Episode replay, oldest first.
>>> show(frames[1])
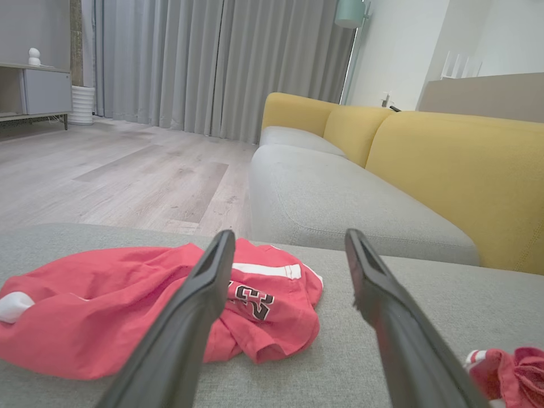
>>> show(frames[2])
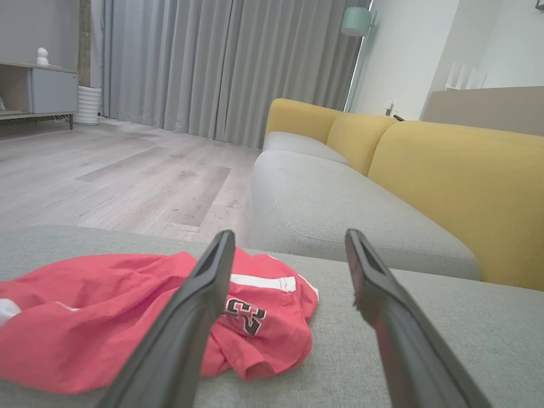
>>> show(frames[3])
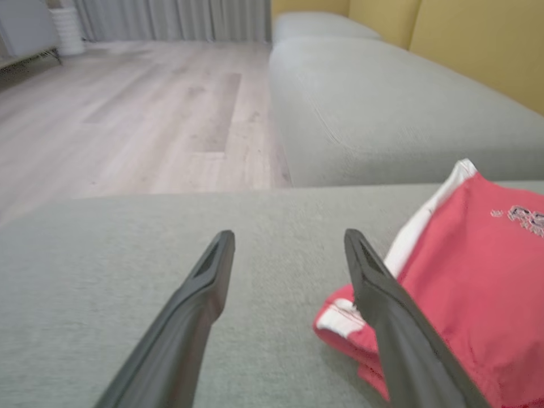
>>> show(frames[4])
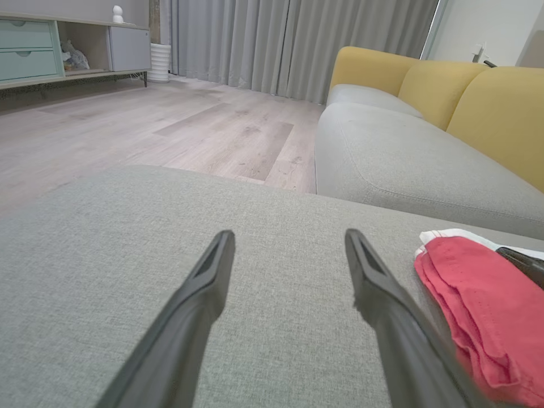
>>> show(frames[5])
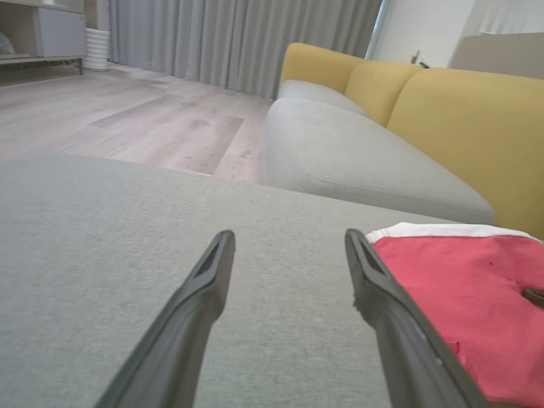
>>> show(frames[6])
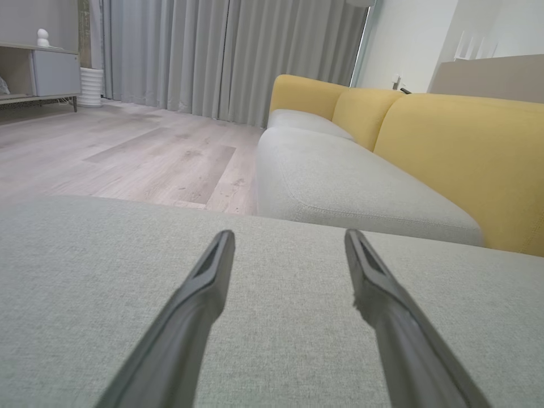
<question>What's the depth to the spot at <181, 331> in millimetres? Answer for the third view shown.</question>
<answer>64 millimetres</answer>
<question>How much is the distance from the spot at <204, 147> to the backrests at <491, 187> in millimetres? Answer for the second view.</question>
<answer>2700 millimetres</answer>
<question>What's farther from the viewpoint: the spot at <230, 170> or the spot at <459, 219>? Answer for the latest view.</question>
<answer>the spot at <230, 170></answer>
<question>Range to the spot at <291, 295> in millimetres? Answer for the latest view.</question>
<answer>262 millimetres</answer>
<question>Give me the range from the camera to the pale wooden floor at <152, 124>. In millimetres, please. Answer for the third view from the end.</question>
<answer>1755 millimetres</answer>
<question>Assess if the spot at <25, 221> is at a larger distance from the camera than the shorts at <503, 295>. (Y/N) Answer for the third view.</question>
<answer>Y</answer>
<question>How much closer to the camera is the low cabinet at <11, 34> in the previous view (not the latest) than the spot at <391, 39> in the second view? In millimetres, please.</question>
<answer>572 millimetres</answer>
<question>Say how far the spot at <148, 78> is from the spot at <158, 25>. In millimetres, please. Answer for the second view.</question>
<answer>594 millimetres</answer>
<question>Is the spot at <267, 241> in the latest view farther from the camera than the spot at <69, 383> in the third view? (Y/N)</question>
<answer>Y</answer>
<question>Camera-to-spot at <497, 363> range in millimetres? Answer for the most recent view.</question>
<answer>217 millimetres</answer>
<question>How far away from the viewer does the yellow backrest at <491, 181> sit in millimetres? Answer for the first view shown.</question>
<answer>747 millimetres</answer>
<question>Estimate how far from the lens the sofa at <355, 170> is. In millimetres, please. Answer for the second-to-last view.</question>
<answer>641 millimetres</answer>
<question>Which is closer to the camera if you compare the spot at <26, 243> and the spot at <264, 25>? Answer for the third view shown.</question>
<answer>the spot at <26, 243></answer>
